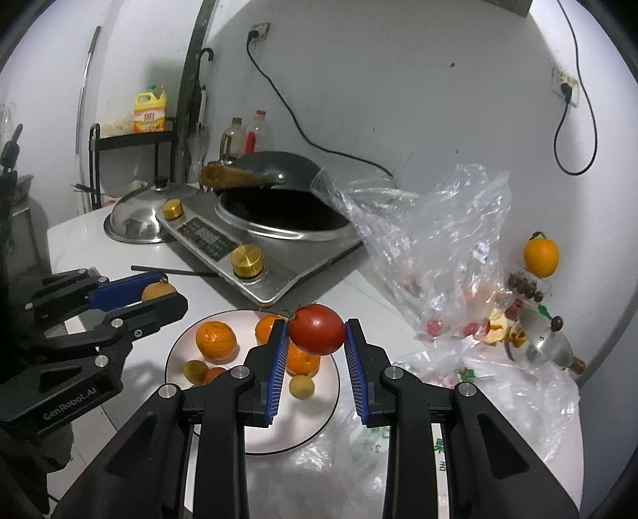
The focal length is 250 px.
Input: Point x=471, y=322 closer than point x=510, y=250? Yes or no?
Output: yes
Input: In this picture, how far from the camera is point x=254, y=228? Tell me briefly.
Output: Around 37 cm.
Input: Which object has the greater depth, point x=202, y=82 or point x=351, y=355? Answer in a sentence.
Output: The more distant is point x=202, y=82.
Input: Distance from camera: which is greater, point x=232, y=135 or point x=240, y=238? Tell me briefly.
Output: point x=232, y=135
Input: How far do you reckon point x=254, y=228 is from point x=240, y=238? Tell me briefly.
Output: Looks like 3 cm.
